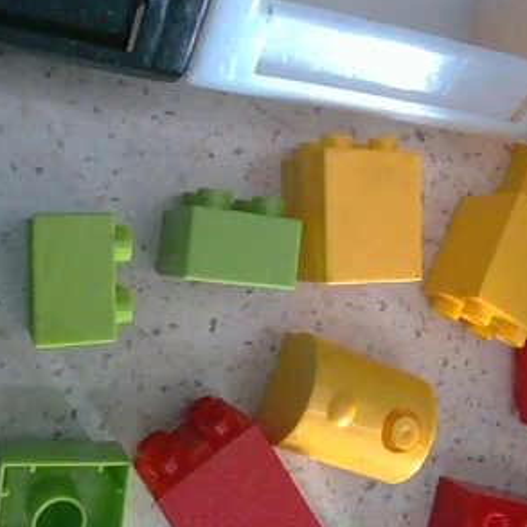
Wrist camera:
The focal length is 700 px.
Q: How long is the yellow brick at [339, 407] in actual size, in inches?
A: 2
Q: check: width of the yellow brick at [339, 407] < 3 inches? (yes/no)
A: Yes.
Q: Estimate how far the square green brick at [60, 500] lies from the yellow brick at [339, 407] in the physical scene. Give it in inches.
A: 3
